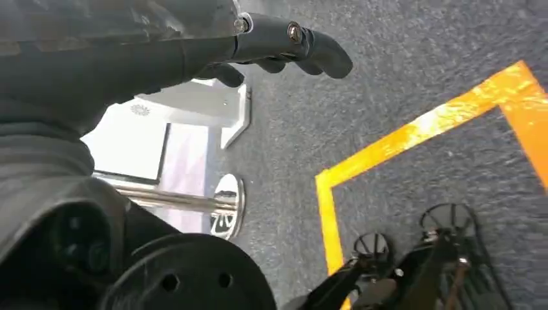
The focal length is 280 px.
Depth estimate for the spot at [480, 152], please.
A. 41.4 in B. 10.3 in C. 20.6 in
C

